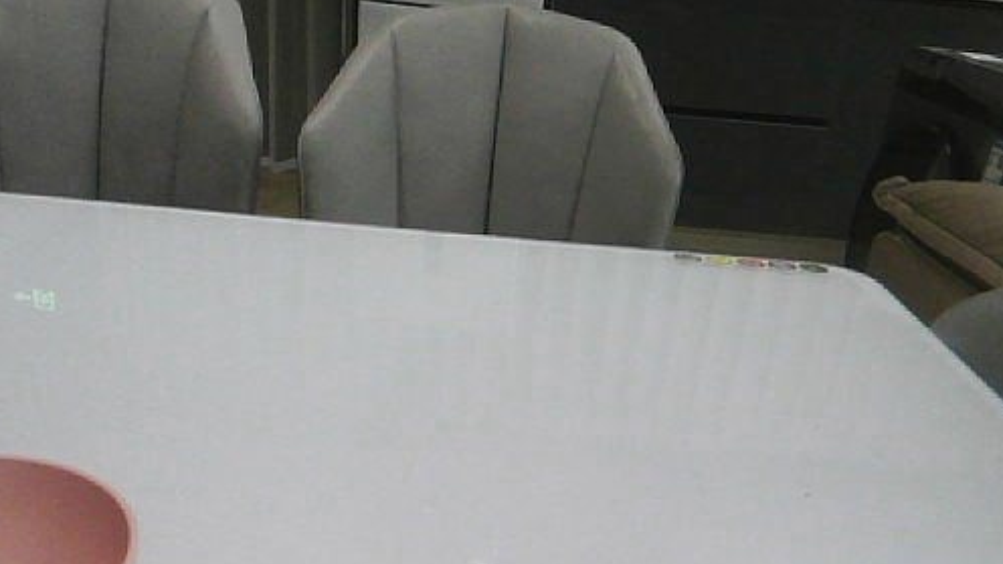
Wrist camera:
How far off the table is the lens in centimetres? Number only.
26.2

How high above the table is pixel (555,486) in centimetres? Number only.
0.0

